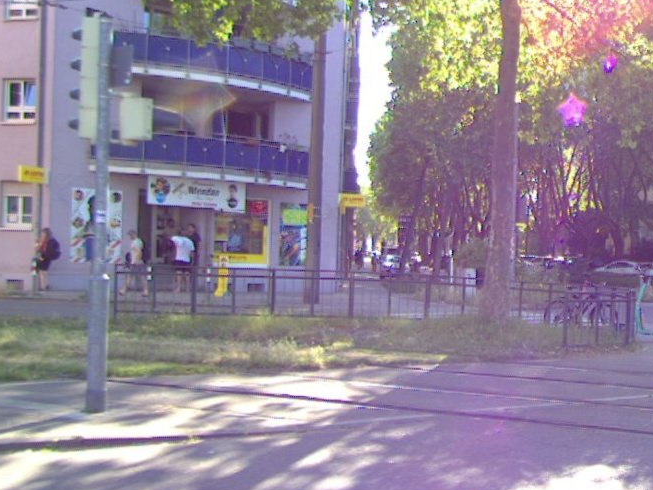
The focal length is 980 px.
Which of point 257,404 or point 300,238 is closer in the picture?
point 257,404

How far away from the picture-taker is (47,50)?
29497 mm

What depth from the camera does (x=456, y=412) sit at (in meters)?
9.22

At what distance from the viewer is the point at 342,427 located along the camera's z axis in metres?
8.40

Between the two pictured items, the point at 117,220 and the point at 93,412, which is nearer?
the point at 93,412

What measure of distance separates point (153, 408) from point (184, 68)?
22288 millimetres

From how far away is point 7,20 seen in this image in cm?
3014

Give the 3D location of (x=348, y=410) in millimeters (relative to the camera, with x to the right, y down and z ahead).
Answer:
(222, 1466, 9194)

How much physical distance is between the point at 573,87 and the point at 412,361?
9434mm

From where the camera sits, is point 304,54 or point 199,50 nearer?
point 199,50

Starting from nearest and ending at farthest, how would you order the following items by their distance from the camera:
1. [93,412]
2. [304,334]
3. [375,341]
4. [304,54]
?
[93,412] < [375,341] < [304,334] < [304,54]

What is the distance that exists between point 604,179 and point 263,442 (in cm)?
6633

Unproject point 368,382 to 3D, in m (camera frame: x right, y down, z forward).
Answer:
(0.48, 1.45, 10.91)

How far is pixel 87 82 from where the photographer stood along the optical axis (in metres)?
9.73

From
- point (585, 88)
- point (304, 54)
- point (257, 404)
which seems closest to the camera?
point (257, 404)

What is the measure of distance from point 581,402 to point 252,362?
473 cm

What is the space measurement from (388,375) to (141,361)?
2.93 metres

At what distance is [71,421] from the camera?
816 centimetres

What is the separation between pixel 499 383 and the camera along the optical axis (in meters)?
11.1

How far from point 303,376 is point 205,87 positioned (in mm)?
21388

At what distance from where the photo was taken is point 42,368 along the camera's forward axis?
1199cm

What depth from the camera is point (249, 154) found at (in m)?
31.5

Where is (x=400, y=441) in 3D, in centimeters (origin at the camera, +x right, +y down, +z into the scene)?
(59, 148, 773)
